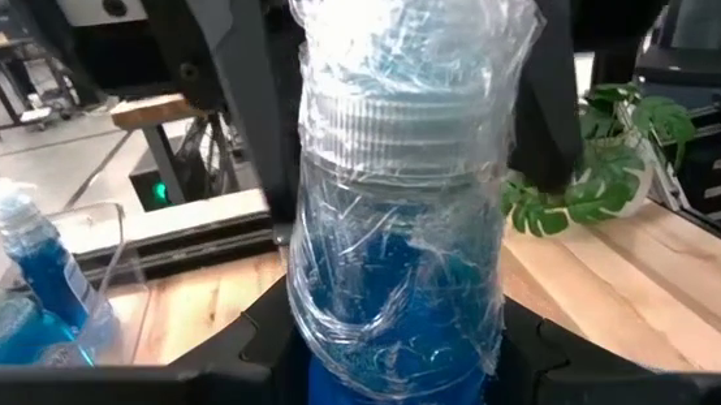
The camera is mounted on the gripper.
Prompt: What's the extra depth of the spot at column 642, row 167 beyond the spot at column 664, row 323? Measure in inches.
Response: 2.6 inches

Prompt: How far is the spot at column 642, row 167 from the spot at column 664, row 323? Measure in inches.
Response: 5.8 inches

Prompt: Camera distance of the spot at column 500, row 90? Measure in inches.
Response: 2.4 inches

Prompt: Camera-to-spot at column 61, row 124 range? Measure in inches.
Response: 184.4 inches

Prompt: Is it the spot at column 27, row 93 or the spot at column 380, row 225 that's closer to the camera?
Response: the spot at column 380, row 225

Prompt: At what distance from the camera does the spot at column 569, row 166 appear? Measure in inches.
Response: 3.1 inches

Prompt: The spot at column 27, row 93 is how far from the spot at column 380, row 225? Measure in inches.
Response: 233.1 inches

